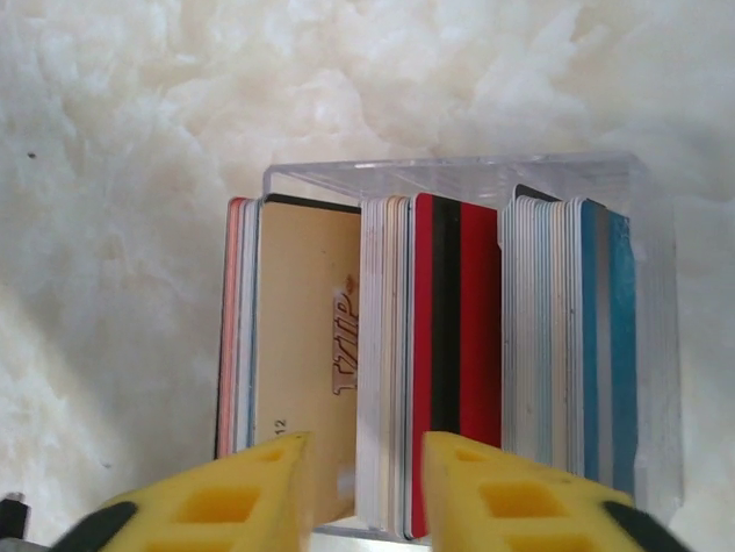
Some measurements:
Prompt: Tell me the distance from the camera to the spot at (298,464). I need it in cm.
Response: 7.6

Prompt: Tell me the distance from the camera to the spot at (235,485). I need it in cm.
Response: 7.0

Prompt: Tell me the distance from the camera to the spot at (211,434). I need it in cm.
Response: 20.9

Prompt: Tell me the distance from the camera to the spot at (210,167). I need it in cm.
Response: 22.3

Prompt: Tell me the distance from the camera to the spot at (307,286). I need it in cm.
Response: 11.8

Prompt: Tell me the distance from the camera to the spot at (210,321). I need it in cm.
Response: 21.5

Prompt: camera to the spot at (712,124) distance pls
I need it in cm.
Response: 15.0

Prompt: Between the spot at (307,286) and the spot at (235,485), how far is it? I need it in cm.
Response: 5.7

